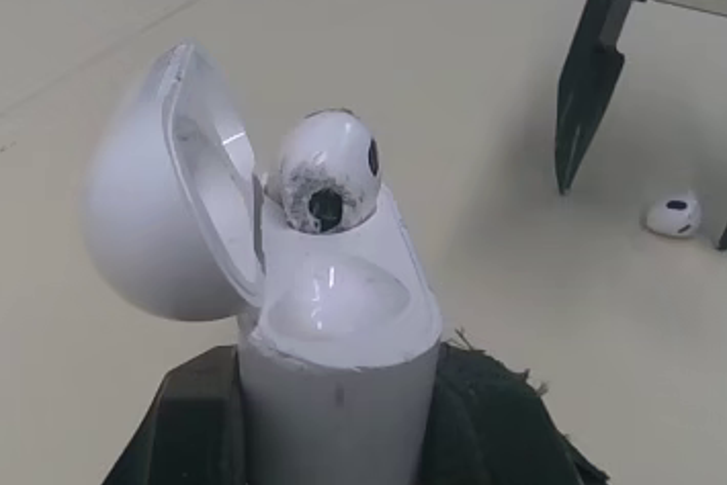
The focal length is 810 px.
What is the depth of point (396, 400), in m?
0.076
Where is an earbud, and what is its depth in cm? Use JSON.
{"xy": [328, 177], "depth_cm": 8.3}
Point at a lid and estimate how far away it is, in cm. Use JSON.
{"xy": [173, 236], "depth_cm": 7.4}
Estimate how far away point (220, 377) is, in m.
0.080
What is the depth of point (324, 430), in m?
0.077
